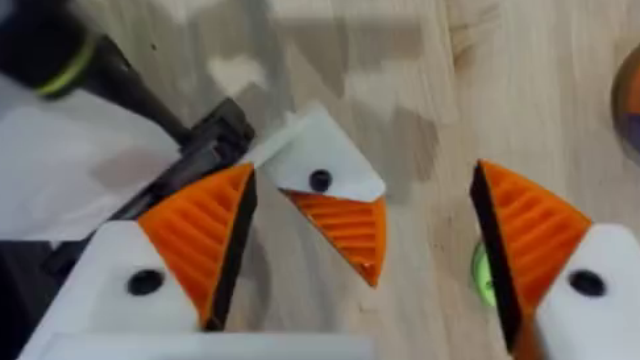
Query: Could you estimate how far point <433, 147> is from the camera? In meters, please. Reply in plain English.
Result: 0.415 m, roughly.
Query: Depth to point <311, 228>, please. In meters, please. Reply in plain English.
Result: Roughly 0.430 m from the viewpoint.
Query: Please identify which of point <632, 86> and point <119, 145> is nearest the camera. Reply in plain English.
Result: Point <119, 145> is closer to the camera.
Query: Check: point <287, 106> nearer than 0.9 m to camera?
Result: Yes.
